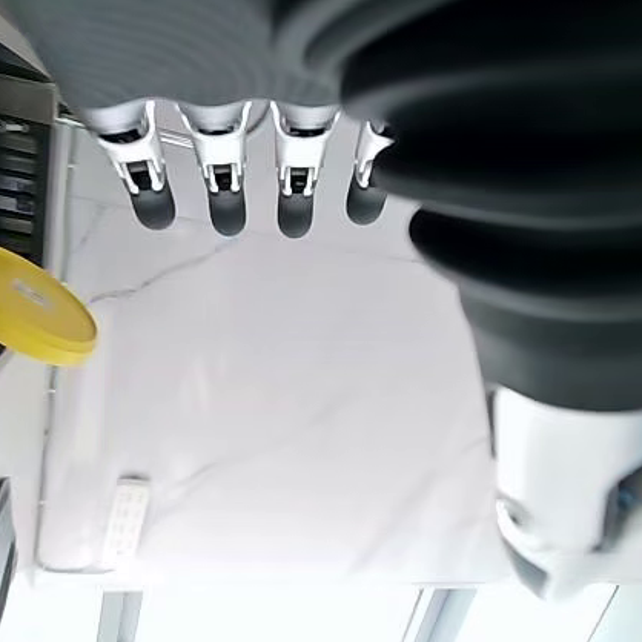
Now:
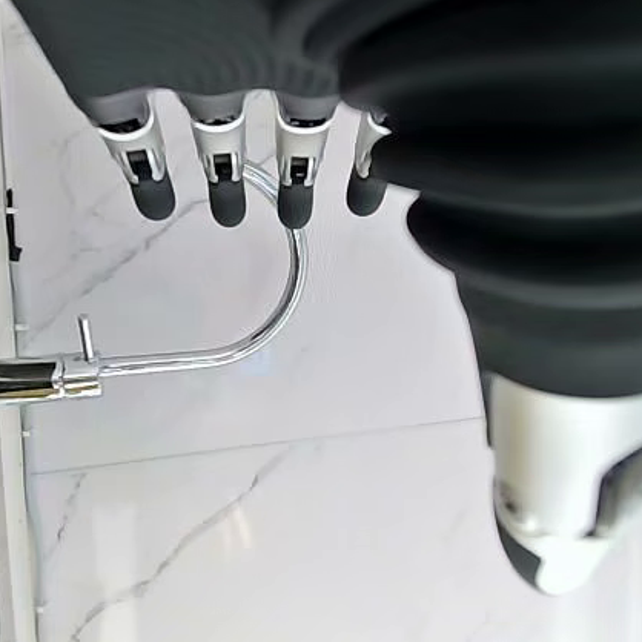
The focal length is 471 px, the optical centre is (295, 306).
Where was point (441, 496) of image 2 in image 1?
[345, 305]
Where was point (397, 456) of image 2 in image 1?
[321, 268]
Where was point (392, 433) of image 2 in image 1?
[322, 251]
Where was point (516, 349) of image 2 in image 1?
on the gripper
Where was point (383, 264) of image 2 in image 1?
[349, 125]
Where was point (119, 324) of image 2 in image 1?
hidden
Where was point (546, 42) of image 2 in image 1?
on the gripper
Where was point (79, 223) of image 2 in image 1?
hidden
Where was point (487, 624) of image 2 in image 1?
[353, 399]
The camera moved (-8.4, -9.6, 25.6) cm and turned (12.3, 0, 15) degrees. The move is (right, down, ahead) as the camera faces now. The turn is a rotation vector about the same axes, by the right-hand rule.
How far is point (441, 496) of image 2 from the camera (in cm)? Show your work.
Match in image 1: (345, 305)
Lens distortion: small
Corrected for the turn = (345, 305) rotated by (-12.3, 0, -15) degrees = (357, 393)
Parallax in y = 393 - 496 = -103 px
Pixels from centre = 393 - 306 = 87 px
Depth = (focal length * move down - pixels from centre * move ahead) / parallax = (471 * (-9.6) - 87 * 25.6) / (-103) = (-4521.6 - 2227.2) / (-103) = -6748.8 / (-103) = 65.5 cm
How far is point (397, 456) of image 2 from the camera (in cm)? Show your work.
Match in image 1: (321, 268)
Lens distortion: small
Corrected for the turn = (321, 268) rotated by (-12.3, 0, -15) degrees = (324, 363)
Parallax in y = 363 - 456 = -93 px
Pixels from centre = 363 - 306 = 57 px
Depth = (focal length * move down - pixels from centre * move ahead) / parallax = (471 * (-9.6) - 57 * 25.6) / (-93) = (-4521.6 - 1459.2) / (-93) = -5980.8 / (-93) = 64.3 cm
